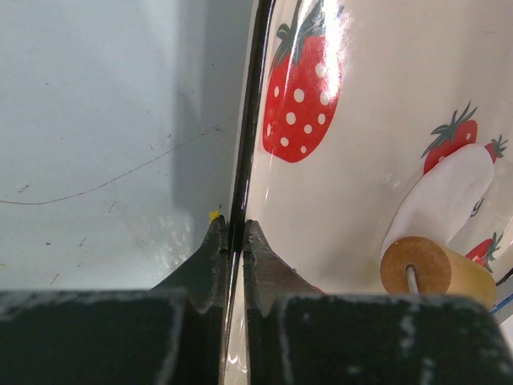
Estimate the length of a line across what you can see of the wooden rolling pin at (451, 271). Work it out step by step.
Real size ~ 6.4 cm
Endpoints: (382, 261), (492, 278)
Size in pixels = sqrt((492 - 382)**2 + (278 - 261)**2) = 111 px
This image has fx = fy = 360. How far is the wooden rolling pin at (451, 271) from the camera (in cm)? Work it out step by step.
Distance = focal length * real size / size in pixels = 360 * 6.4 / 111 = 20.8 cm
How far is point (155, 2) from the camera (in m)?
0.106
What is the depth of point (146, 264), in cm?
15.2
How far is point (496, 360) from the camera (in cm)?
3.1
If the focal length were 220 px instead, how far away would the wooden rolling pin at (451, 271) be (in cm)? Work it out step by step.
Distance = focal length * real size / size in pixels = 220 * 6.4 / 111 = 12.7 cm
